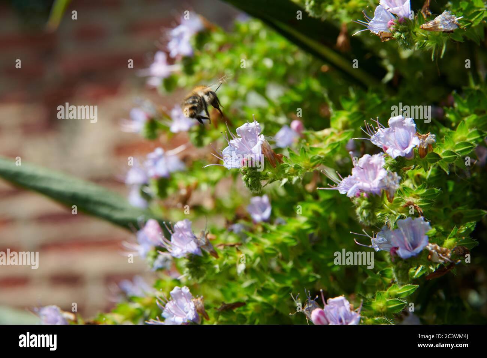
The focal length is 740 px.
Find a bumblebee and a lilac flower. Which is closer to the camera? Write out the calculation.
Bumblebee: pixel (201, 103), depth ~ 25.2 cm
Lilac flower: pixel (367, 178), depth ~ 20.4 cm
Compare the depths: 20.4 < 25.2
Closer: lilac flower
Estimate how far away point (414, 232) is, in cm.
19.7
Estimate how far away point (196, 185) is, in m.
0.27
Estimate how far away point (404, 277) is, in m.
0.20
